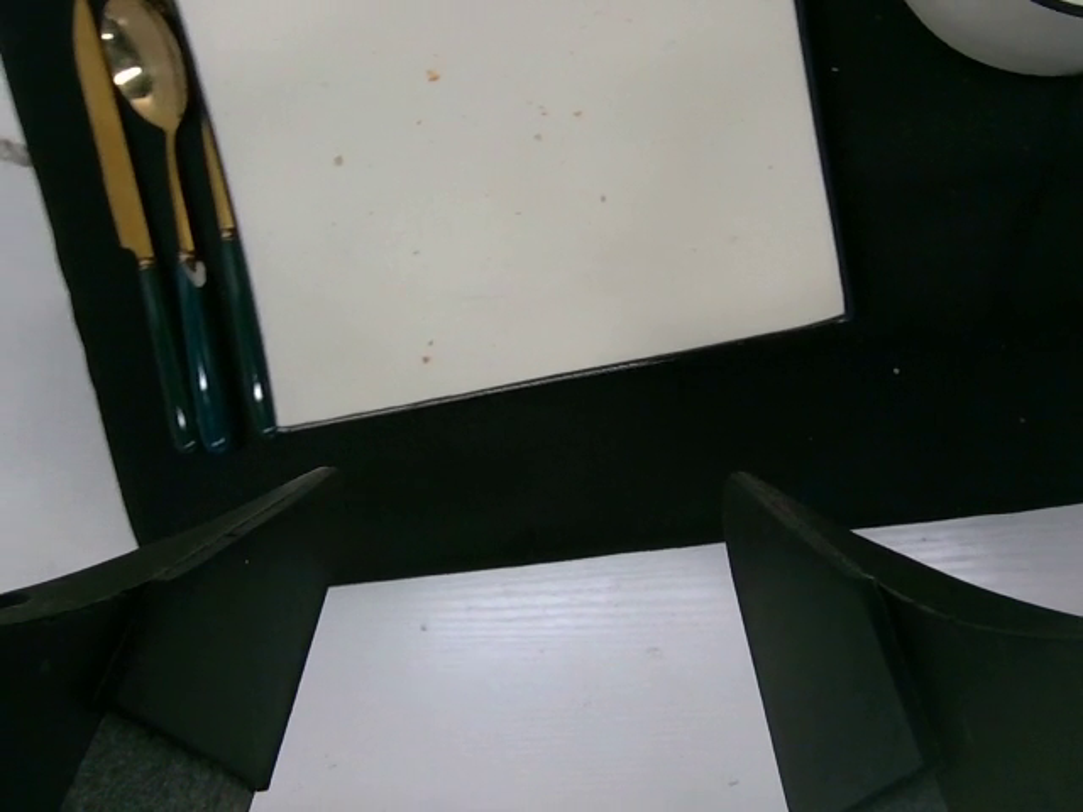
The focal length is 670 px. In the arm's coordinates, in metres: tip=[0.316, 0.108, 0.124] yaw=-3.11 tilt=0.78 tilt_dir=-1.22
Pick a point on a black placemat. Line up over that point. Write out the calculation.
Black placemat: at (560, 457)
Spot straight below the gripper: (620, 420)
Gap right in the image ~ -0.021 m
Gap up in the image ~ -0.015 m
Image right, in the arm's axes = (cos(yaw), sin(yaw)) = (cos(-3.11), sin(-3.11)) = (-1.000, -0.032)
Image up, in the arm's axes = (-sin(yaw), cos(yaw)) = (0.032, -1.000)
Move = gap right * image right + gap up * image up = -0.021 * (-1.000, -0.032) + (-0.015) * (0.032, -1.000) = (0.021, 0.016) m
New position = tip + move = (0.316, 0.108) + (0.021, 0.016) = (0.337, 0.124) m
Distance to move = sqrt(0.021**2 + 0.016**2) = 0.026 m
Lined up already (within 0.02 m)? 0.026 >= 0.02, so no
